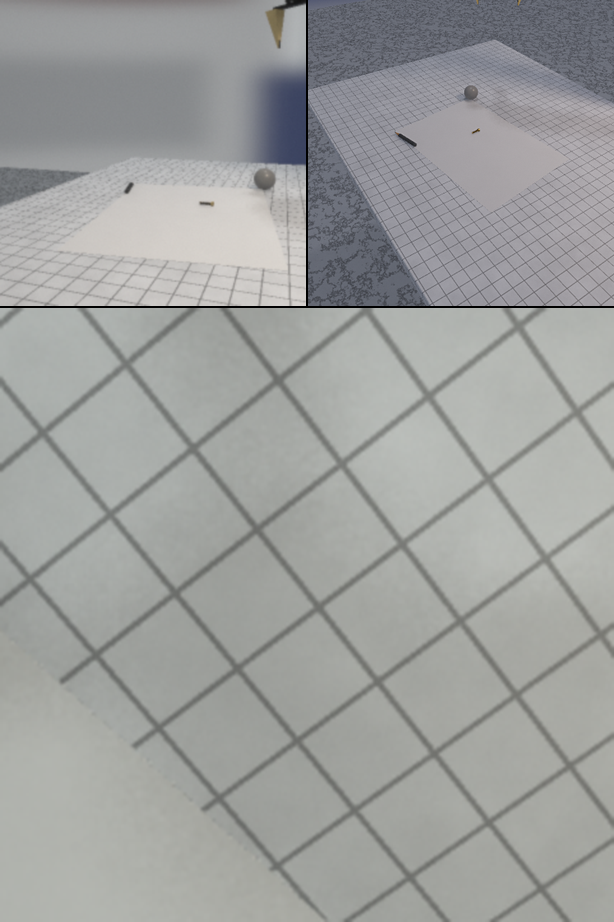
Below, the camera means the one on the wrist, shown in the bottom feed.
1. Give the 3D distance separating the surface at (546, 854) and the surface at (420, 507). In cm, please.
The 3D distance between the surface at (546, 854) and the surface at (420, 507) comes to 11.3 centimeters.
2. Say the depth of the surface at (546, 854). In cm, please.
The range from the camera to the surface at (546, 854) is 44.9 centimeters.
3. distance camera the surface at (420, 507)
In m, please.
The camera is separated from the surface at (420, 507) by 0.413 meters.
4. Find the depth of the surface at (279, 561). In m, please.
The z-distance from the camera to the surface at (279, 561) is 0.412 meters.
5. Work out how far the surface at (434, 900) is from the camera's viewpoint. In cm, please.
From the viewpoint of this photo, the surface at (434, 900) is 44.9 centimeters away.
